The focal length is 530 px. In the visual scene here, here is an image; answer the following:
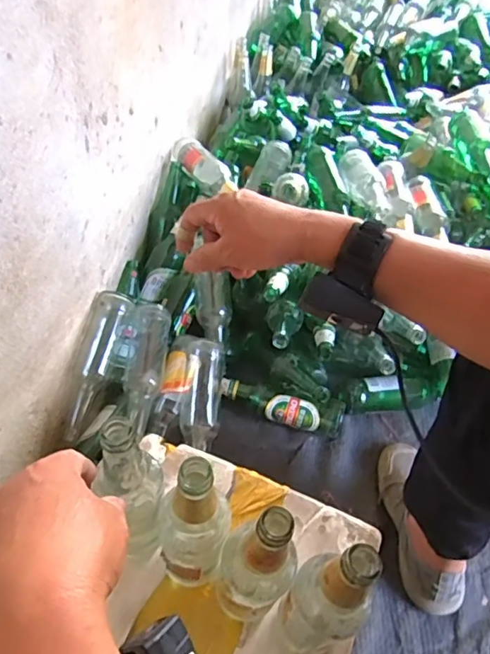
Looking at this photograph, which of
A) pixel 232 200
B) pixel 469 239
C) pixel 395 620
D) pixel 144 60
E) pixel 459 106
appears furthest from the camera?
pixel 459 106

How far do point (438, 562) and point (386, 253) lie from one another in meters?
0.510

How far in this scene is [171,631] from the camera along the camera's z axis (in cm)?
26.2

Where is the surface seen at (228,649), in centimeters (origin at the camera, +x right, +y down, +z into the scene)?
(-1.8, 34.6, 56.0)

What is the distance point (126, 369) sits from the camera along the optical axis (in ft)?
3.091

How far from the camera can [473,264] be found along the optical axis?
1.370 feet

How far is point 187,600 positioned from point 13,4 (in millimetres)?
661

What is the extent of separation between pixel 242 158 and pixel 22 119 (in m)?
0.649

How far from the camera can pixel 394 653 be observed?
2.477 ft

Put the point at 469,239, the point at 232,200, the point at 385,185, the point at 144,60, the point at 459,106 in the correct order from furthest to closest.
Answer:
the point at 459,106 → the point at 469,239 → the point at 385,185 → the point at 144,60 → the point at 232,200

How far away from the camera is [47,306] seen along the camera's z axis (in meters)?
0.775

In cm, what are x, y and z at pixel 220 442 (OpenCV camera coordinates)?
(-4.4, 20.3, 92.6)

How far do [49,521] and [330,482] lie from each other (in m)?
0.705

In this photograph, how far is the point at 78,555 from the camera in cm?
24.2

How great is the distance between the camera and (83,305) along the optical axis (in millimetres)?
900

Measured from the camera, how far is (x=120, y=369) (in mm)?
956

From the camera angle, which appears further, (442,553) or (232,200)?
(442,553)

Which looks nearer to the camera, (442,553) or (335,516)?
(335,516)

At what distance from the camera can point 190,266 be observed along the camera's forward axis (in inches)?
20.77

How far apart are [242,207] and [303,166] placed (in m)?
0.678

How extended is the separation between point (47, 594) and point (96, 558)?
0.029m

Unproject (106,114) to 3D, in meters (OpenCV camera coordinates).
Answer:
(-0.212, -0.325, 0.813)

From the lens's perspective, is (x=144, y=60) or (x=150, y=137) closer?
(x=144, y=60)
